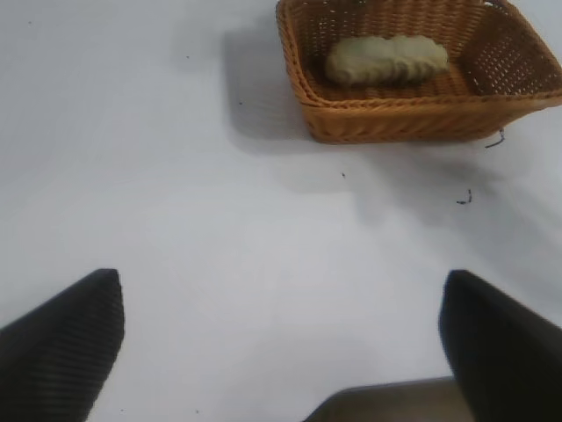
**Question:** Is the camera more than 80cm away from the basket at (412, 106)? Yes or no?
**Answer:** no

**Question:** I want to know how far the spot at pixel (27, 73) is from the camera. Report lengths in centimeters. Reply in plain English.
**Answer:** The depth of the spot at pixel (27, 73) is 46.7cm.

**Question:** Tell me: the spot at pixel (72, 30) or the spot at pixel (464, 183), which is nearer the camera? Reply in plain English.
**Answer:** For the spot at pixel (72, 30) versus the spot at pixel (464, 183), closer to the camera is the spot at pixel (464, 183).

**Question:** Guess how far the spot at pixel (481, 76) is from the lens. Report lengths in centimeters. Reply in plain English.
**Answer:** Relative to the camera, the spot at pixel (481, 76) sits at a depth of 51.1cm.

